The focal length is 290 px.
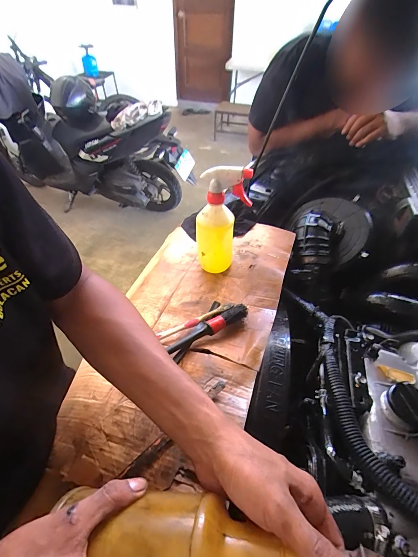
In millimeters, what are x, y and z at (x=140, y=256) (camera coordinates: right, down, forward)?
(-523, -167, 2188)

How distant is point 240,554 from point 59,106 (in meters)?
2.443

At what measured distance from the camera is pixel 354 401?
1.387 feet

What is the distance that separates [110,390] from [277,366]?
255mm

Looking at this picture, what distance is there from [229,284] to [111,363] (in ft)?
0.998

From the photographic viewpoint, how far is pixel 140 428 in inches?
14.86

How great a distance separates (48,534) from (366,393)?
1.363 ft

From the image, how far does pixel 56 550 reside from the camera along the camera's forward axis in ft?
0.721

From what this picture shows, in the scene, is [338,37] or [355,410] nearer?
[355,410]

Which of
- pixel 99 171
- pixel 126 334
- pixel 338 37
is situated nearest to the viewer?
pixel 126 334

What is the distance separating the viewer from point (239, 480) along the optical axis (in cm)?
23.7

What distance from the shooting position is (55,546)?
0.726 feet

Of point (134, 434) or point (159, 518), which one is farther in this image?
point (134, 434)

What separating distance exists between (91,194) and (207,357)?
230.2 cm

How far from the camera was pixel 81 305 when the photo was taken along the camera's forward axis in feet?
1.138

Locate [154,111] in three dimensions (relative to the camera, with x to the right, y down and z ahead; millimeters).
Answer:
(-342, -1042, 1795)

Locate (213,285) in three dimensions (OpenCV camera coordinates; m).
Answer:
(0.009, 0.014, 0.574)

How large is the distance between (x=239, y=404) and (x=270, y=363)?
87mm

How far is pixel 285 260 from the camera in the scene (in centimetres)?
61.5

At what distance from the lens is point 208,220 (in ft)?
1.680

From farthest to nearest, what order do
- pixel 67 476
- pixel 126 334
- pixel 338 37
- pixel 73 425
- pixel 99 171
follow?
pixel 99 171 → pixel 338 37 → pixel 73 425 → pixel 67 476 → pixel 126 334

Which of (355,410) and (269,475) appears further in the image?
(355,410)

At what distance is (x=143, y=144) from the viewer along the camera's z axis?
6.293 feet
